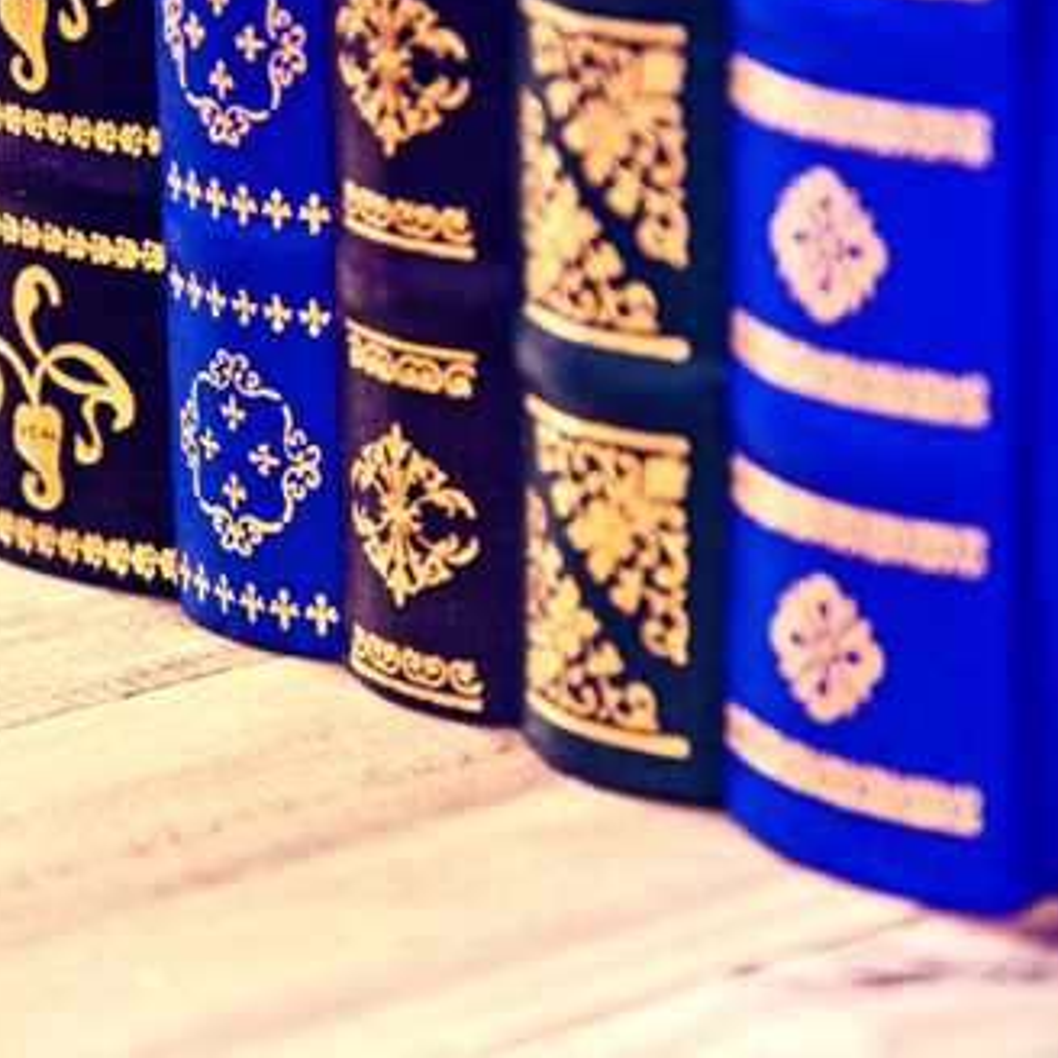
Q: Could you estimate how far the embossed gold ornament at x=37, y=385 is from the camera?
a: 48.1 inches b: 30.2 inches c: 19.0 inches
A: c: 19.0 inches
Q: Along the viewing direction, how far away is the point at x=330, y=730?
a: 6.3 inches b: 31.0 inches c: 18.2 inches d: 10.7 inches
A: c: 18.2 inches
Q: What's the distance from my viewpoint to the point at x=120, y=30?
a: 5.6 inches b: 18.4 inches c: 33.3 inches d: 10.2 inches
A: b: 18.4 inches
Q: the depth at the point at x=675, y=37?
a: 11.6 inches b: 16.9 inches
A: b: 16.9 inches
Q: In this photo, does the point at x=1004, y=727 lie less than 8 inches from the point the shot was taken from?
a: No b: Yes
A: a: No
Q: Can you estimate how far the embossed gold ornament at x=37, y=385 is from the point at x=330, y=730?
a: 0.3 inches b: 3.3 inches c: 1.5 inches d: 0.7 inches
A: c: 1.5 inches
